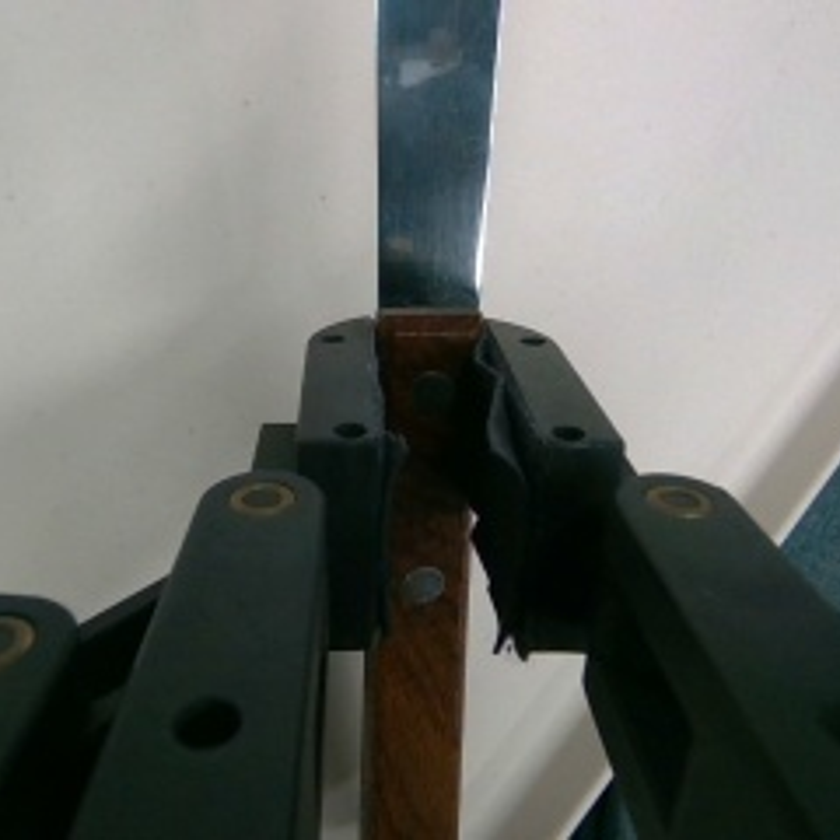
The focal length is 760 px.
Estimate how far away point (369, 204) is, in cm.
12.9
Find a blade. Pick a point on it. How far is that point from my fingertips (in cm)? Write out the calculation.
Where the fingertips would meet: pixel (439, 434), depth ≈ 11.2 cm
Blade: pixel (435, 159), depth ≈ 9.6 cm
Forward = object depth - fingertip depth = 9.6 - 11.2 = -1.6 cm
Right of the fingertips ≈ -0.2 cm
Down from the fingertips ≈ -3.5 cm
Distance = sqrt(forward^2 + right^2 + down^2) = sqrt((-1.6)^2 + (-0.2)^2 + (-3.5)^2) = 3.9 cm
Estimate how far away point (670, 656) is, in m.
0.063
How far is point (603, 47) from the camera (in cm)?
14.5
